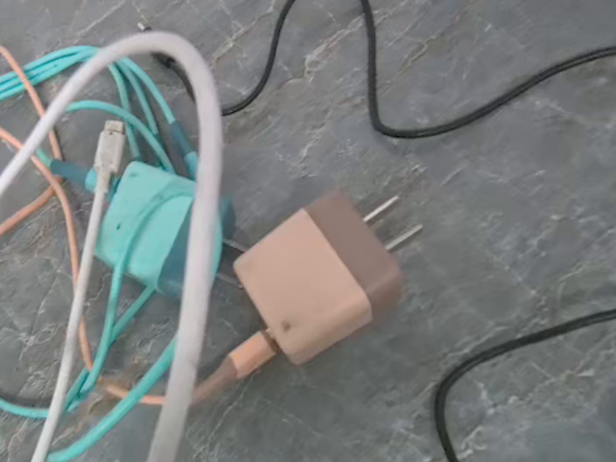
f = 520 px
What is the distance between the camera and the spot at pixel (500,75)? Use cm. Approximately 24cm.
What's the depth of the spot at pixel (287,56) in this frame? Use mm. Approximately 256mm.
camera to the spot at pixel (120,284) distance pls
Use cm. Approximately 19cm.
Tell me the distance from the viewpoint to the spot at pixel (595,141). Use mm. Approximately 220mm.
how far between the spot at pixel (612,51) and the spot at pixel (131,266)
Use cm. Approximately 19cm.
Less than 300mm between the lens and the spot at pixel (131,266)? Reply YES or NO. YES.
